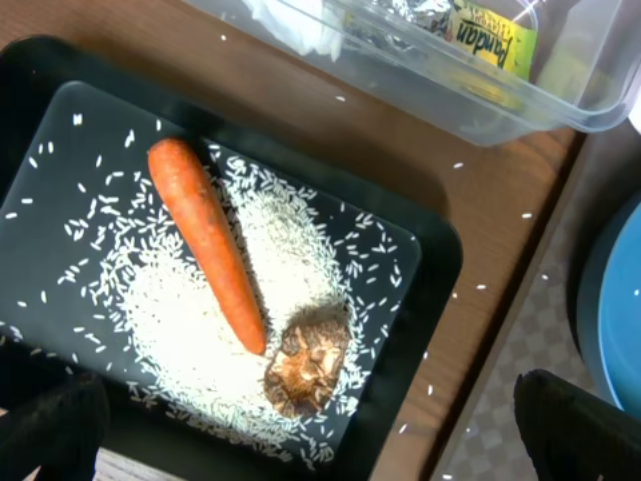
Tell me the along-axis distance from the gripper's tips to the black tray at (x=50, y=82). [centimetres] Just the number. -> 19.8
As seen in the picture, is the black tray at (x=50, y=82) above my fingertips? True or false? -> True.
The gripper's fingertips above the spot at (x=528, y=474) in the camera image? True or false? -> True.
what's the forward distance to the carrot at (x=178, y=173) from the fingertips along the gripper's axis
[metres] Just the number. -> 0.161
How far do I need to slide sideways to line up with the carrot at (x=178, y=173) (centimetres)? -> 7.4 to the left
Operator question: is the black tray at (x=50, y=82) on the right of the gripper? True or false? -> False.
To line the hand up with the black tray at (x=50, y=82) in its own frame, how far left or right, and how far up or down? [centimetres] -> 15.5 to the left; 4.5 up
